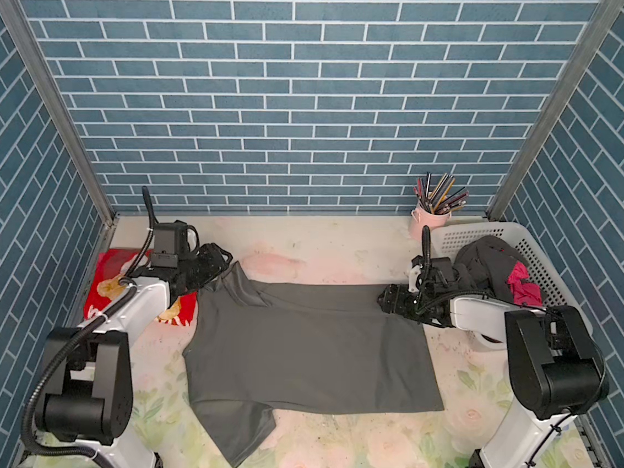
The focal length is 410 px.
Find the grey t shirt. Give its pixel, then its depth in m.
(256, 354), 0.946 m
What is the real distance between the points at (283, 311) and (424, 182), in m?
0.527
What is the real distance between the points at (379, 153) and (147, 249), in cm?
67.4
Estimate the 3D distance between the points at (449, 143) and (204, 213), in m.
0.739
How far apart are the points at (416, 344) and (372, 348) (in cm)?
10.6
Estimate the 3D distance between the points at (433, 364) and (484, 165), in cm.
58.4
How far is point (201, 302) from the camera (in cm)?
103.7
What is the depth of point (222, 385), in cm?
89.5
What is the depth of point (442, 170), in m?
1.149
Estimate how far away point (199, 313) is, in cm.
101.7
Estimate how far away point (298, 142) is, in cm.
107.4
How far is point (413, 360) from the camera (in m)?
0.940
